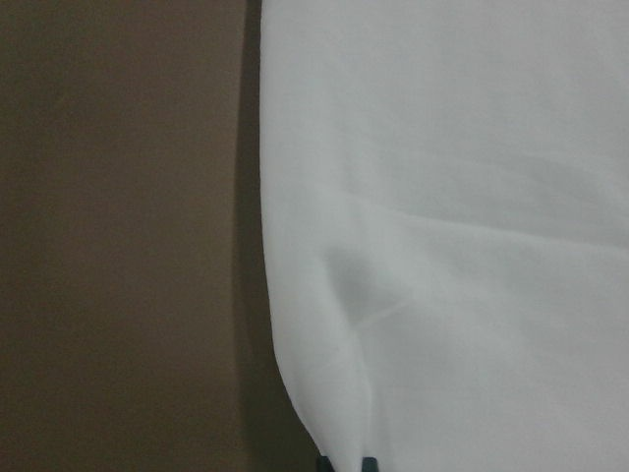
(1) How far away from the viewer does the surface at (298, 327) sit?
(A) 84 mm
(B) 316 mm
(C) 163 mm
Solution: C
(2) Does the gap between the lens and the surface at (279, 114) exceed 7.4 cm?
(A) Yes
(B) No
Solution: A
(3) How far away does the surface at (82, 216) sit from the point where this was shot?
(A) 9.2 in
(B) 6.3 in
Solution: B
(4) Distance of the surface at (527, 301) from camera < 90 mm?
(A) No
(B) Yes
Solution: A
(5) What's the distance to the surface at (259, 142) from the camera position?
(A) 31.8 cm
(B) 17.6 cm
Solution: B
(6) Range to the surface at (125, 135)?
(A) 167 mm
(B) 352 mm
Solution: A
